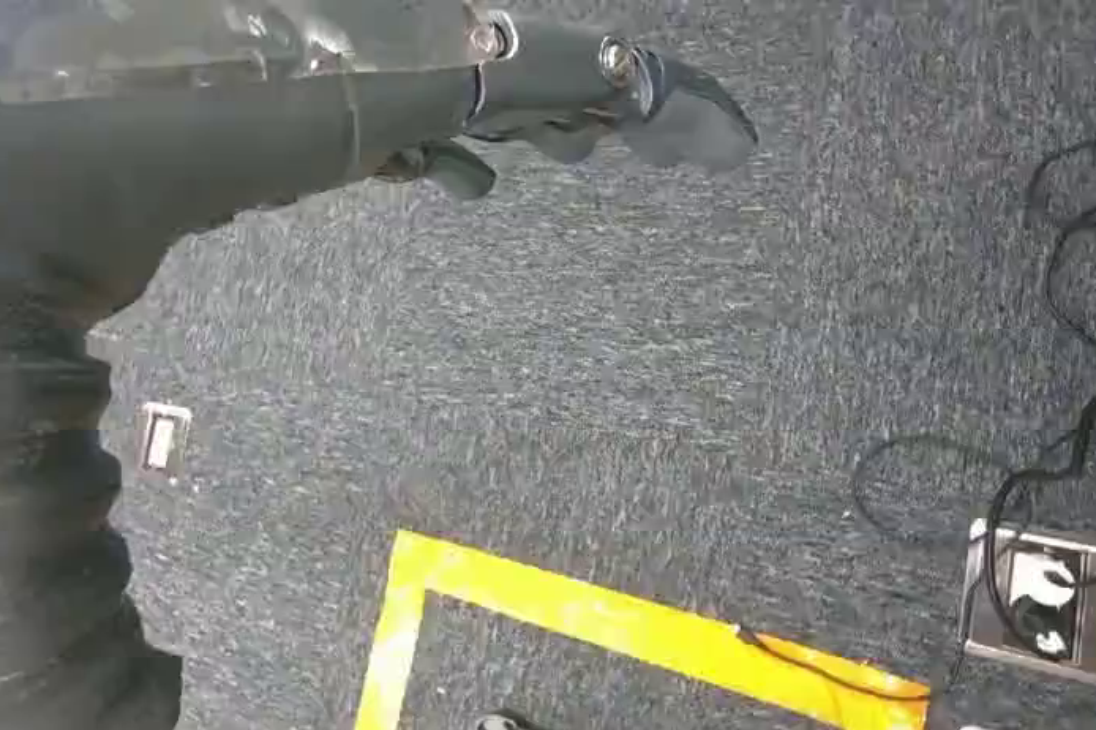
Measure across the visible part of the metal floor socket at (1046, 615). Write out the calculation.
True size ≈ 11.0 cm
Edge pixels: (1039, 669), (1059, 533)
Size in pixels = √((1059 − 1039)² + (669 − 533)²) = 137 px
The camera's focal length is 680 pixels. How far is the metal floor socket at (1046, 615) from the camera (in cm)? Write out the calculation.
Depth = focal length × true size / size in pixels = 680 × 11.0 / 137 = 54.6 cm
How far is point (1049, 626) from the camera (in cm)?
53.5
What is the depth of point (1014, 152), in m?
0.604
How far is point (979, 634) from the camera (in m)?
0.558
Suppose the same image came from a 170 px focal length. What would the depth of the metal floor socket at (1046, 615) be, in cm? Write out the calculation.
Depth = focal length × true size / size in pixels = 170 × 11.0 / 137 = 13.6 cm
